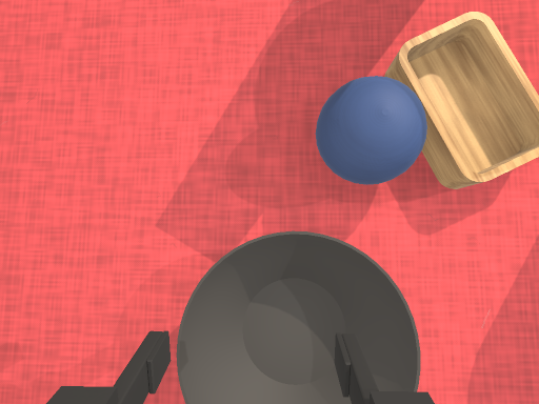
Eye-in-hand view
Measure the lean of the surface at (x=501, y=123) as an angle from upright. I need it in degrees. Approximately 89°.
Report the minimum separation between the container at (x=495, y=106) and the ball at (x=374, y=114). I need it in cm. Approximately 0.8 cm.
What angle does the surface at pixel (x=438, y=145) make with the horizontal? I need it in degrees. Approximately 90°.
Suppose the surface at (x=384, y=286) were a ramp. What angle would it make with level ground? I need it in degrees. Approximately 63°.
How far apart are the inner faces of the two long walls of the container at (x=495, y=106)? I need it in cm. Approximately 5.7 cm.
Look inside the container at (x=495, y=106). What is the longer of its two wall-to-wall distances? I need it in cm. Approximately 9.4 cm.
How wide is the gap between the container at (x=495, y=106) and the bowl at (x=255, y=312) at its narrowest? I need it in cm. Approximately 8.1 cm.
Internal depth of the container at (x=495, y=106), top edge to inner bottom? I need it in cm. Approximately 2.5 cm.
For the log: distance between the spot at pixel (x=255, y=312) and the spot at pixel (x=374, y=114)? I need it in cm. Approximately 15.1 cm.
